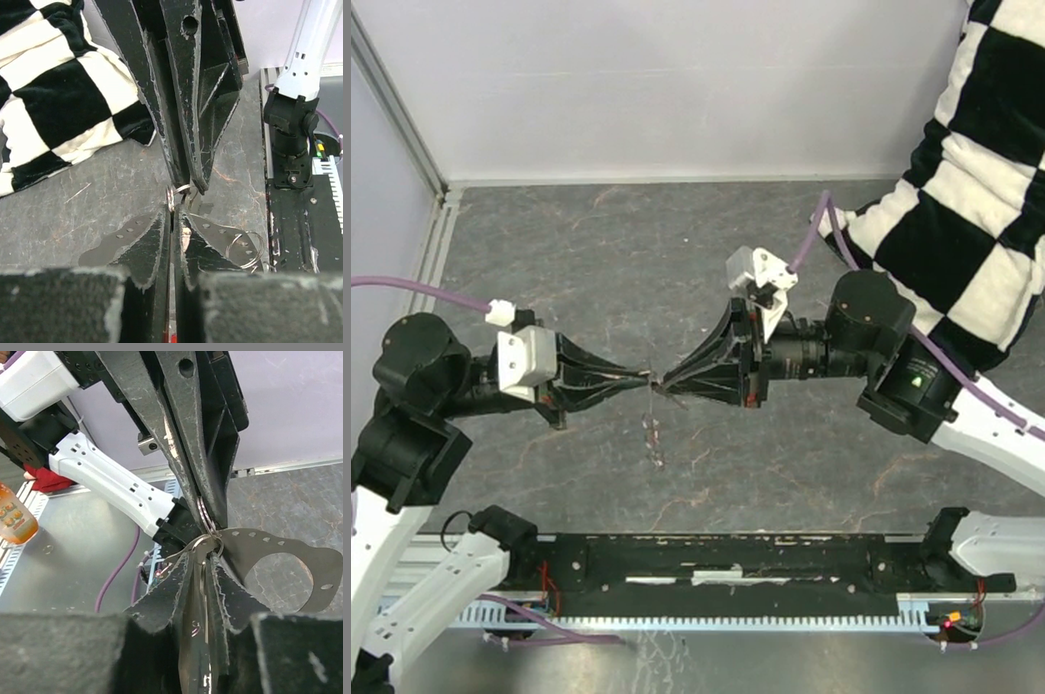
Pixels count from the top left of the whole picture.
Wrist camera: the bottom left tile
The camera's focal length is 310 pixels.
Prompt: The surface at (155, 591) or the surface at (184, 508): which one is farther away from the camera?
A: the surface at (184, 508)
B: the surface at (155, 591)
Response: A: the surface at (184, 508)

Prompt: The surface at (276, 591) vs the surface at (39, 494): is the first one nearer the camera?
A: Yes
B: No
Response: A: Yes

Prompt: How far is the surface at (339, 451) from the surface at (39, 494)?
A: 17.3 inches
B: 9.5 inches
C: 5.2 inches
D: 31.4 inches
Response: D: 31.4 inches

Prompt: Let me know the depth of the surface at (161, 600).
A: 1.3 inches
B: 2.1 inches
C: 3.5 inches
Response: C: 3.5 inches

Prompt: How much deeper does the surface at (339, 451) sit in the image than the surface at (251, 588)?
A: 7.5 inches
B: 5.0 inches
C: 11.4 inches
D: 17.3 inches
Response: A: 7.5 inches

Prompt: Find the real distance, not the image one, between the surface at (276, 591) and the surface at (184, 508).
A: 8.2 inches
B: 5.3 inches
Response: A: 8.2 inches

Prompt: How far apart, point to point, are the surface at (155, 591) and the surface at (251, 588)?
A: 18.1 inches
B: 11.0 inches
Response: A: 18.1 inches

